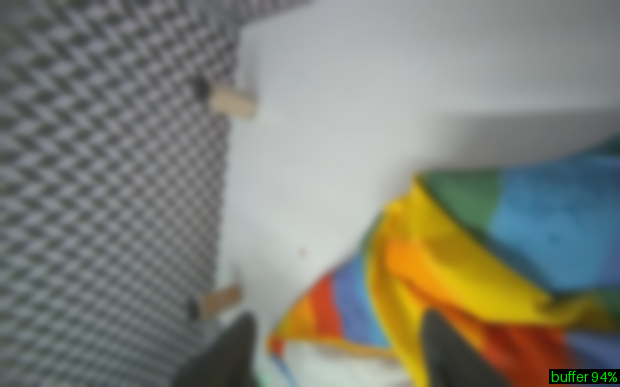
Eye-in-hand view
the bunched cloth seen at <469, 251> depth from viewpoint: 144 millimetres
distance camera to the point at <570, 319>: 118 millimetres
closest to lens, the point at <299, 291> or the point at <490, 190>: the point at <490, 190>
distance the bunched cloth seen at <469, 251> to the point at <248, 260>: 467 millimetres
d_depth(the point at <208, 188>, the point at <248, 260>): 119 millimetres
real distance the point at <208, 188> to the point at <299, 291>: 432 millimetres
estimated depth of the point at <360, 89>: 286 millimetres
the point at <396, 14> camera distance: 253 millimetres
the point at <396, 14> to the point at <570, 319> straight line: 305 millimetres
